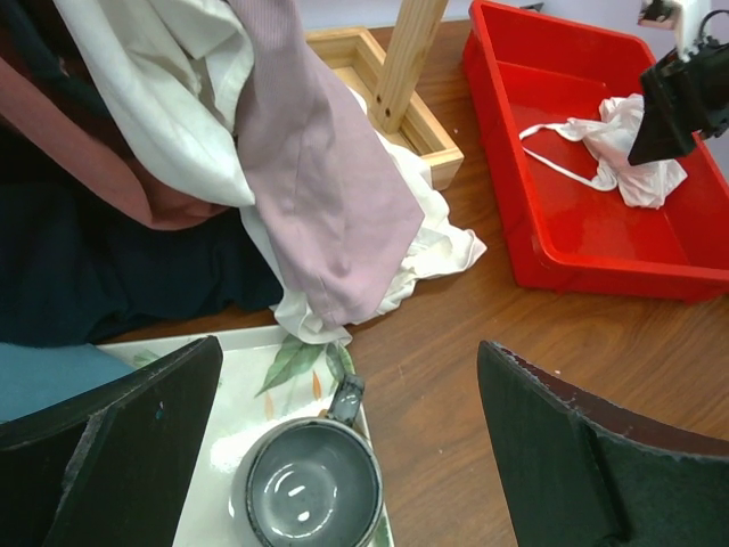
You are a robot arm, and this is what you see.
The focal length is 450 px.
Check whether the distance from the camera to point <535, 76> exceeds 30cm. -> Yep
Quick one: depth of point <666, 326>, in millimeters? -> Around 501mm
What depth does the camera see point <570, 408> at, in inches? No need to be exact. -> Around 3in
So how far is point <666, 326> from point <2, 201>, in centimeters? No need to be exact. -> Around 60cm
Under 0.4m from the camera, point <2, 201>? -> Yep
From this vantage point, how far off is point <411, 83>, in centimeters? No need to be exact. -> Around 49cm
